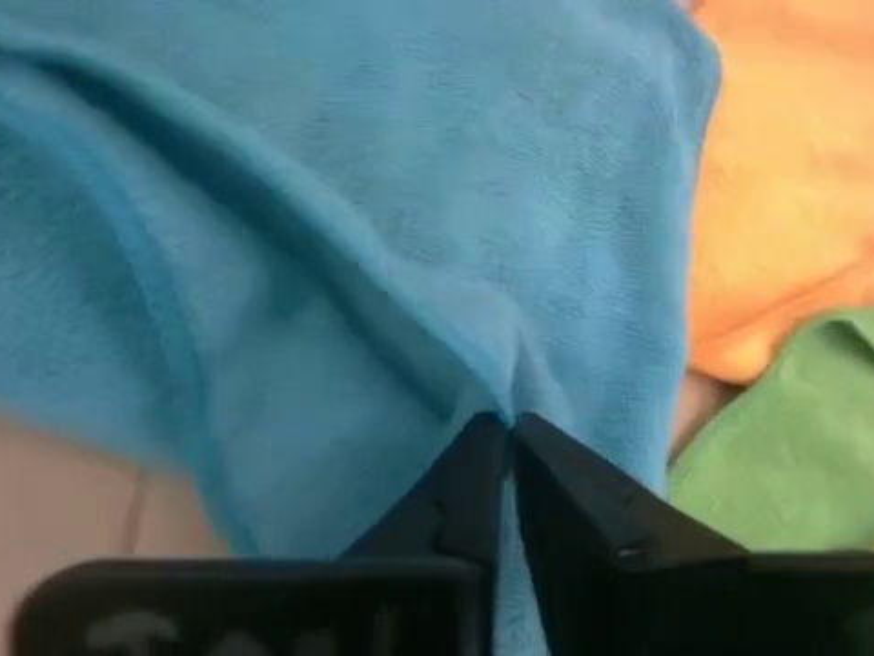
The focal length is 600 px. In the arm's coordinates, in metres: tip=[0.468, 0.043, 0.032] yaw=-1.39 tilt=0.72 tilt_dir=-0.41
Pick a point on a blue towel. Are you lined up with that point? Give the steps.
Blue towel: at (501, 387)
Spot straight below the gripper: (440, 437)
Error right in the picture ≈ 0.001 m
Error up in the picture ≈ 0.009 m
Picture right, in the arm's axes = (cos(yaw), sin(yaw)) = (cos(-1.39), sin(-1.39)) = (0.180, -0.984)
Picture up, in the arm's axes = (-sin(yaw), cos(yaw)) = (0.984, 0.180)
Move = error right × picture right + error up × picture up = 0.001 × (0.180, -0.984) + 0.009 × (0.984, 0.180) = (0.009, 0.001) m
New position = tip + move = (0.468, 0.043) + (0.009, 0.001) = (0.477, 0.044) m
Distance to move = √(0.009² + 0.001²) = 0.009 m
Lined up (within 0.02 m)? 0.009 < 0.02, so yes
